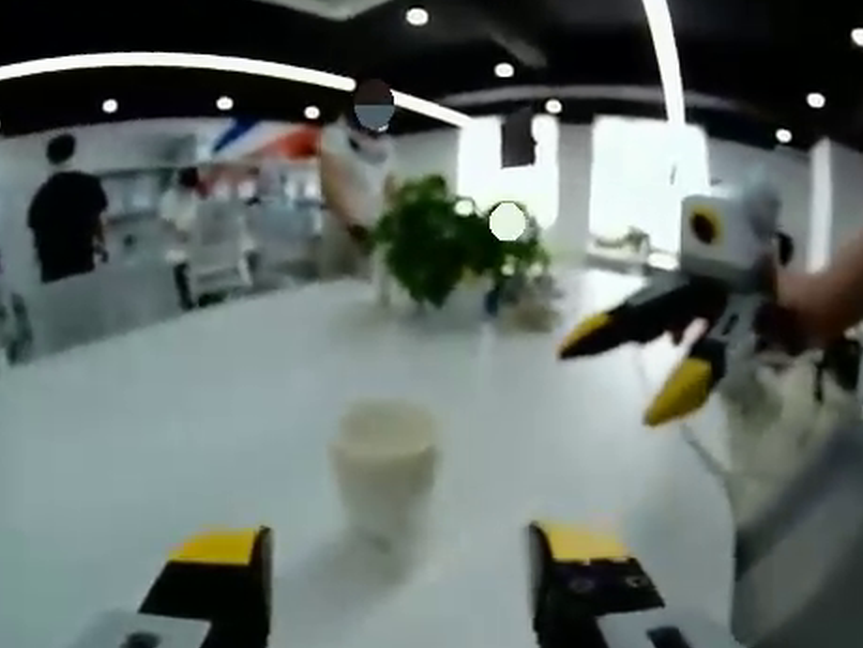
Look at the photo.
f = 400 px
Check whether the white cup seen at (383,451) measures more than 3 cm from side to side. Yes.
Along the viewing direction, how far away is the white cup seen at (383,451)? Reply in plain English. Somewhere near 22.8 cm.
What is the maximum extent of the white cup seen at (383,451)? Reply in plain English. It comes to about 9.7 cm.
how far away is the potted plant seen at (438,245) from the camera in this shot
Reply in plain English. Estimated at 74.9 cm.
